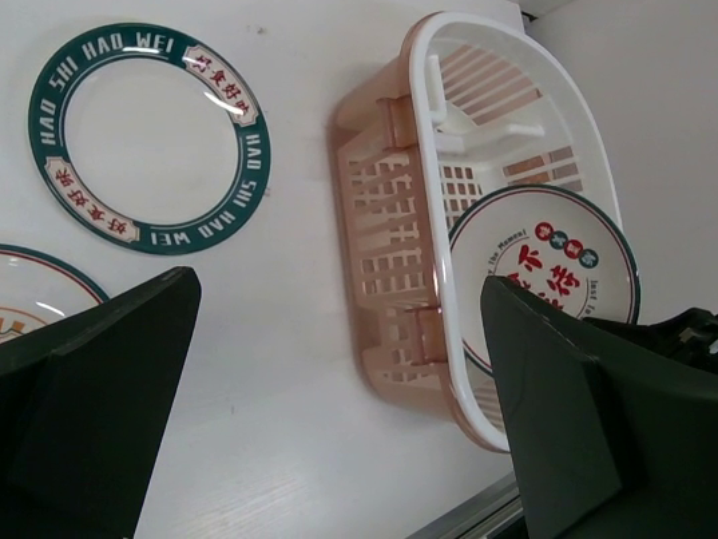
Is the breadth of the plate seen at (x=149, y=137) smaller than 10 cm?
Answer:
no
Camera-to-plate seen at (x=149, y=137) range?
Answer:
45.0 cm
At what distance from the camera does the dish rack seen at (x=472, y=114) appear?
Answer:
67.6 cm
